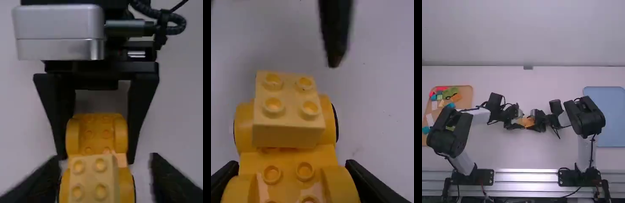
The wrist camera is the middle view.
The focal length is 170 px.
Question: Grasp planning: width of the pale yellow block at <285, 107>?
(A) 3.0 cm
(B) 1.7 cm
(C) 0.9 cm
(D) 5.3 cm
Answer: (A)

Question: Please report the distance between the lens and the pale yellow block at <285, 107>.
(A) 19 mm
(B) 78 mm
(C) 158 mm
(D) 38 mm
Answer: (B)

